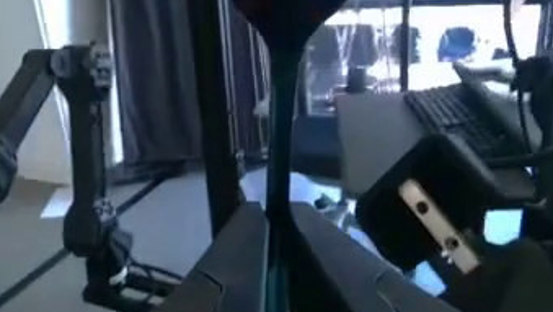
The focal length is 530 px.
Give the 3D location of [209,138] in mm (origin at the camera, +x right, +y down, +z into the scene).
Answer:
(-80, -22, 622)

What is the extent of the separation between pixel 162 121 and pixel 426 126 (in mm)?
2228

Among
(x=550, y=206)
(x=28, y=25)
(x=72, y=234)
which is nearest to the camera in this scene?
(x=550, y=206)

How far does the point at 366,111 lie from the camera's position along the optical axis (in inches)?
56.89

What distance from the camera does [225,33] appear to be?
57.6 centimetres

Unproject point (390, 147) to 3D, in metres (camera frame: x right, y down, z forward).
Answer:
(0.254, -0.020, 1.219)

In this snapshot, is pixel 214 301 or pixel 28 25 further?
pixel 28 25

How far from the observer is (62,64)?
0.655 metres

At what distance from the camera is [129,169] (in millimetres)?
3313

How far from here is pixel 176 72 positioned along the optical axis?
3.149 metres

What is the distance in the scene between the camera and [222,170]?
2.087 feet

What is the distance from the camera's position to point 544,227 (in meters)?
0.223

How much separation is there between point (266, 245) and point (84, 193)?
0.733 metres

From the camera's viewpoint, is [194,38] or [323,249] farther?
[194,38]

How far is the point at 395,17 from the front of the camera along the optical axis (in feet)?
8.189

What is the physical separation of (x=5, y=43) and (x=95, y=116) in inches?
99.37

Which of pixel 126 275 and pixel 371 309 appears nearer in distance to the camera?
pixel 371 309

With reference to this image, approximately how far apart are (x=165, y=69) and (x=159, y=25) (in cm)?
26.4

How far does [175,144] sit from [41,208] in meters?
0.890

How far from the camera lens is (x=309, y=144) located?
7.419ft

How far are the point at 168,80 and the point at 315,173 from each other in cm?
136.0

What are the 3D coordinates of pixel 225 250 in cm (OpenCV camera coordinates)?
(-0.8, 1.4, 8.0)

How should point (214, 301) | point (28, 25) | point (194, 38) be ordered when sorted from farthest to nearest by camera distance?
point (28, 25) → point (194, 38) → point (214, 301)
